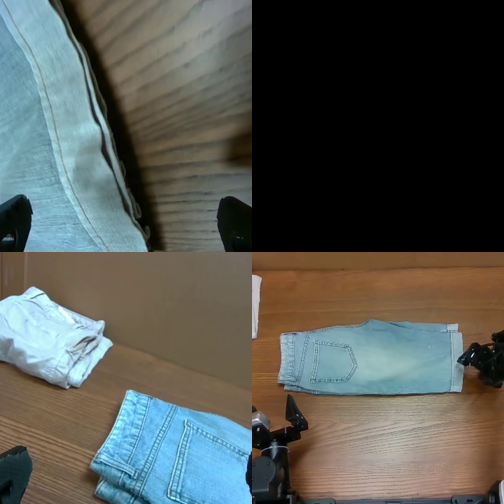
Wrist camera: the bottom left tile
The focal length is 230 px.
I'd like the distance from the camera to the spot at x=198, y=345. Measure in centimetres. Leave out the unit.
58.6
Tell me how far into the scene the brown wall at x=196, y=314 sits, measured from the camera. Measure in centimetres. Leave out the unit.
55.5
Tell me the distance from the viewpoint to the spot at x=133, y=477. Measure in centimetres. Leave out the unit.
25.7
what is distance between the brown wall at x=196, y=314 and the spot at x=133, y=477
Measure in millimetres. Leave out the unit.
434
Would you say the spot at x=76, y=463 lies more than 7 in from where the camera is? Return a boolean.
True
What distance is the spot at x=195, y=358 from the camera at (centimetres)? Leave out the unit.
60.4
